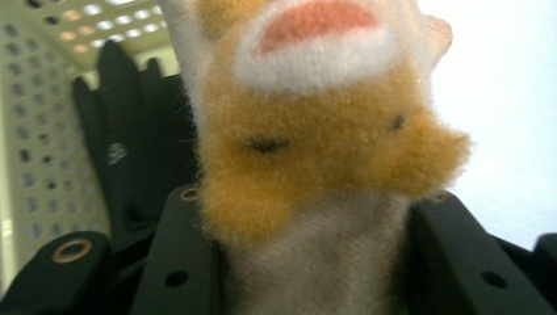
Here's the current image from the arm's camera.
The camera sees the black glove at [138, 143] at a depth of 0.208 metres.
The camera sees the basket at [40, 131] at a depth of 0.187 metres.
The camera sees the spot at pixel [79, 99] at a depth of 0.222 metres.
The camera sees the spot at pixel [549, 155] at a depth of 0.236 metres.
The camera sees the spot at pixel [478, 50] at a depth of 0.258 metres.
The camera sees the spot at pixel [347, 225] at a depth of 0.063 metres.
